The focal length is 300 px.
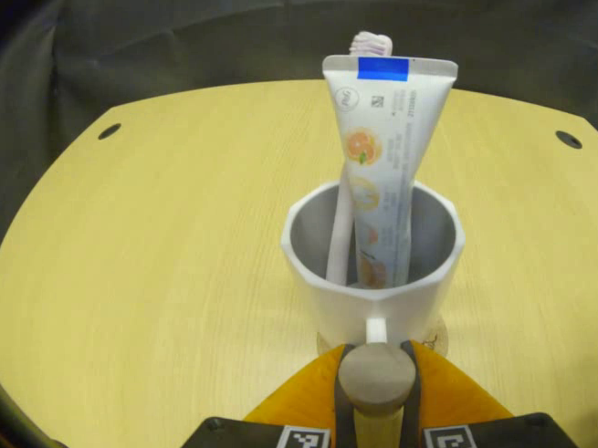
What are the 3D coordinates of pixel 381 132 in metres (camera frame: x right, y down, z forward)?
(0.026, -0.035, 0.092)

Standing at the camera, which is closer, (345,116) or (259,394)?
(345,116)

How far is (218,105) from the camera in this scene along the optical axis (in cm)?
47.6

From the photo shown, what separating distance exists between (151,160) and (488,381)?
48.8 centimetres

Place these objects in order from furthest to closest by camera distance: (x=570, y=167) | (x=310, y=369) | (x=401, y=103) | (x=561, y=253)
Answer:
(x=570, y=167) > (x=561, y=253) > (x=310, y=369) > (x=401, y=103)

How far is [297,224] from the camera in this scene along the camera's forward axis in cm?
12.5

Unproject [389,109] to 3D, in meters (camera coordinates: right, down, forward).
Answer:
(0.028, -0.044, 0.086)

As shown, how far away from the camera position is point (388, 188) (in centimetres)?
10.3

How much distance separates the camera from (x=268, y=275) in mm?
237

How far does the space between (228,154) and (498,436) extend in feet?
1.26

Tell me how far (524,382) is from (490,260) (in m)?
0.12

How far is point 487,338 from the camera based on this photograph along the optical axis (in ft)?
0.55

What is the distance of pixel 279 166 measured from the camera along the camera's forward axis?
328 millimetres

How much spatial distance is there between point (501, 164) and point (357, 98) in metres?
0.29

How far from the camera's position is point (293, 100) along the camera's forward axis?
1.454ft

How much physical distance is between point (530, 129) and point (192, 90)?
0.67 m

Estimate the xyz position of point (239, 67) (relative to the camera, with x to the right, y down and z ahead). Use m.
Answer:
(-0.147, -0.363, 0.526)

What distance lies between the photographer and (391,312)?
0.338 ft

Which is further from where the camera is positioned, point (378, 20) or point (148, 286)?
point (378, 20)

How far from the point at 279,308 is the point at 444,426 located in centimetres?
16.4

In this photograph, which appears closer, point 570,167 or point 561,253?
point 561,253

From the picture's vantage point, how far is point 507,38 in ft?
1.03

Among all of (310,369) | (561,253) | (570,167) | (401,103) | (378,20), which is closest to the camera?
(401,103)
